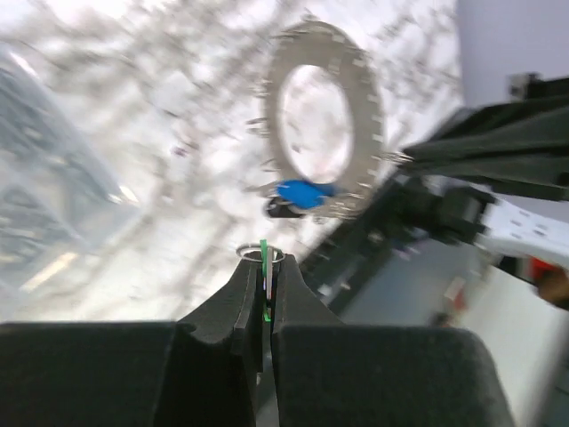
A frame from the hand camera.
Prompt: Estimate the distance between the camera and pixel (59, 176). I need it in m. Answer in JSON.
Response: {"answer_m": 0.252}

Prompt: Estimate the distance between the camera and pixel (441, 113). I need it in m. Answer in JSON.
Response: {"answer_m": 0.665}

Prompt: Estimate the distance between the camera and pixel (114, 147). I need it in m. Answer in JSON.
Response: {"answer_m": 0.289}

Prompt: Estimate the distance between the camera and pixel (367, 52). I need it in m. Answer in JSON.
Response: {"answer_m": 0.483}

Prompt: Estimate the distance between the camera and pixel (143, 62). I need it in m. Answer in JSON.
Response: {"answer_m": 0.291}

Prompt: Estimate the distance between the camera and pixel (140, 138). I need it in m. Answer in JSON.
Response: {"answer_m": 0.303}

Prompt: Estimate depth: pixel (459, 247). I need it in m. Answer in JSON.
Response: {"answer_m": 0.871}

